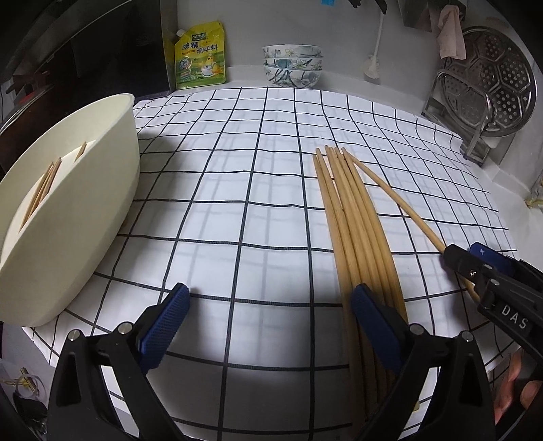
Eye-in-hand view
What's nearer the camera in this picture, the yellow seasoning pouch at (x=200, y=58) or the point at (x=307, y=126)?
The point at (x=307, y=126) is closer.
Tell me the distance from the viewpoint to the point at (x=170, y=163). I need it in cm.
Maybe 19.5 cm.
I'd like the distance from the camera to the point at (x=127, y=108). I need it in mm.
111 mm, roughly.
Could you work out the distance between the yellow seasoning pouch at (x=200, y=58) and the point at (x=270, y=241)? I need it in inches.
I get 19.0 in.
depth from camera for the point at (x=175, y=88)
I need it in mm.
About 386 mm from the camera.
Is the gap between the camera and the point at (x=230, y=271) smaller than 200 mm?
yes
